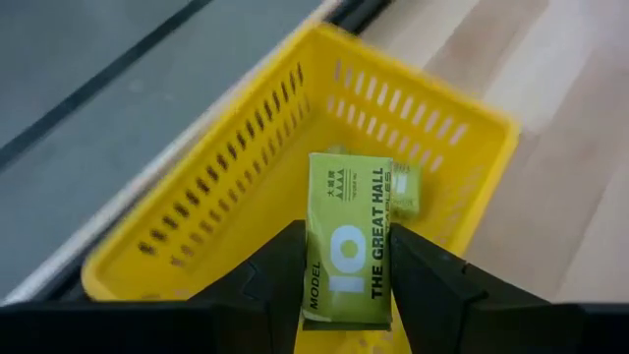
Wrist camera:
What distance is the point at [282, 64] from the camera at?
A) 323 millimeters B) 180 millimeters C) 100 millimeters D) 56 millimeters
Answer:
B) 180 millimeters
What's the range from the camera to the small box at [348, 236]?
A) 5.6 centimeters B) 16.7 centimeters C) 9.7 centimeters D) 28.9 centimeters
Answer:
C) 9.7 centimeters
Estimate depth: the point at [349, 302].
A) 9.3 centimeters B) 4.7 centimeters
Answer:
A) 9.3 centimeters
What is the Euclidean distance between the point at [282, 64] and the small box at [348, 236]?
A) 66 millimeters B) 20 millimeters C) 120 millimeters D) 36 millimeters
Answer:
C) 120 millimeters
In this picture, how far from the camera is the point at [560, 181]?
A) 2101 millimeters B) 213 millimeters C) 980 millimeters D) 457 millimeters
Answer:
B) 213 millimeters
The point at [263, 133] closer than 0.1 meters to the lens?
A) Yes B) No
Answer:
B) No
